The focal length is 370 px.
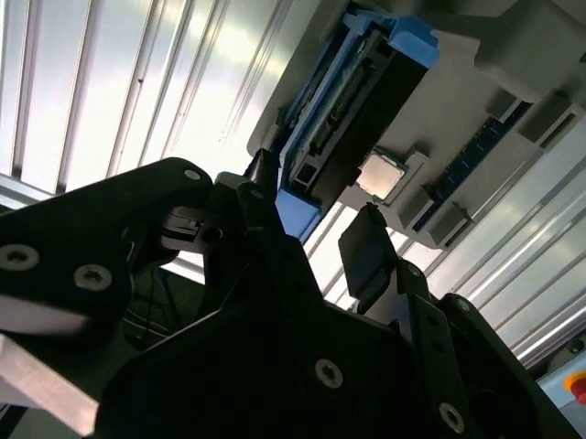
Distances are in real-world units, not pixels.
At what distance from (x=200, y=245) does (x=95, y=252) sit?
3.7 centimetres

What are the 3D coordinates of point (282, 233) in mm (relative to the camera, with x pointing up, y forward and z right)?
(-4, 96, -2)

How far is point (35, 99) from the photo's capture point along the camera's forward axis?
29.5cm

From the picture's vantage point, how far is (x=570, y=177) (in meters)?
0.314

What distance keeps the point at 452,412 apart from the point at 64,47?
1.094 feet

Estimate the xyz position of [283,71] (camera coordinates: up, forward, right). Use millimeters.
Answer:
(111, 276, -6)

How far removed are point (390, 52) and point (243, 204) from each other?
0.245ft

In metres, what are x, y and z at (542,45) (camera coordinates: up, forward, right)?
(0.063, 0.131, 0.092)

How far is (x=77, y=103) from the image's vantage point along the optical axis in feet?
0.970

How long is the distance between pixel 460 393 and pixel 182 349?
0.056 meters

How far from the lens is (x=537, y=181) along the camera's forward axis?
0.317 meters

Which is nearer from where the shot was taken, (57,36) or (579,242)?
(57,36)

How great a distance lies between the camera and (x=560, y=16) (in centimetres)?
12.6

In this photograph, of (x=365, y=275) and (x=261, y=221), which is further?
(x=365, y=275)

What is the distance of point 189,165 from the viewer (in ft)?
0.351

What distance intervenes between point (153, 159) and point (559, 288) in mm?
429

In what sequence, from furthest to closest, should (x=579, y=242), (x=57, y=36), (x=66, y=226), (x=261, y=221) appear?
(x=579, y=242), (x=57, y=36), (x=261, y=221), (x=66, y=226)

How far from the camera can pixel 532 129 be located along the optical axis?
275 mm

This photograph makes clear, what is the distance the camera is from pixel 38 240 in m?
0.065

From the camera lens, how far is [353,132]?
14.1cm

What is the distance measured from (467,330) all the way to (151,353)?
3.52 inches

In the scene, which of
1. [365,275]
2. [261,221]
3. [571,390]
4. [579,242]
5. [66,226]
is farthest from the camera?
[571,390]
